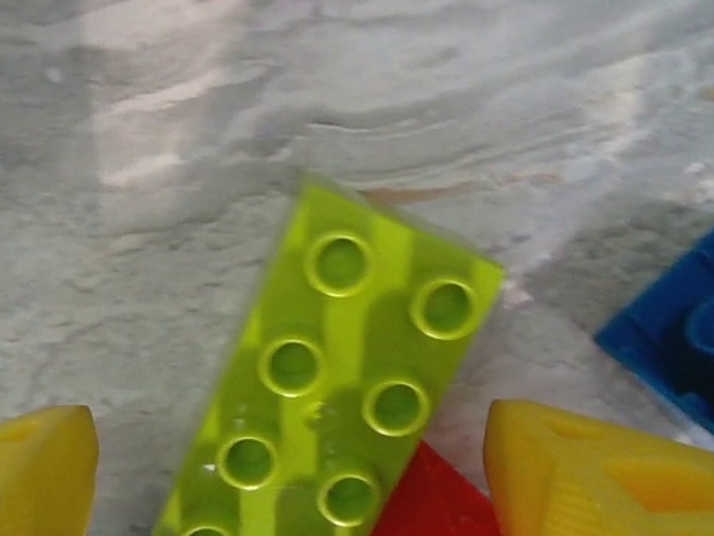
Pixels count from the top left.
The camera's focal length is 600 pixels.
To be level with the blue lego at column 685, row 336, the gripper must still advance 10mm.
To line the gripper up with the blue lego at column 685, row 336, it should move 65mm right and 12mm up.
